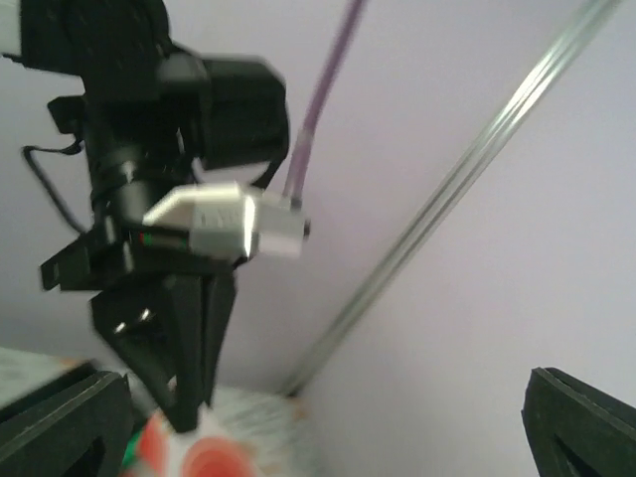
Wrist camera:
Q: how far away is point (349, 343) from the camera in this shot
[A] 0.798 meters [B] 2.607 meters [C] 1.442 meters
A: A
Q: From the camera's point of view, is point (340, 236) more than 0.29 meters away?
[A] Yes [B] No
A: A
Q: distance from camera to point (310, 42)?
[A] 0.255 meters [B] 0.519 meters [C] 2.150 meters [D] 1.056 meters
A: B
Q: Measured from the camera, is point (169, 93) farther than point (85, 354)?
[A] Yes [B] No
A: B
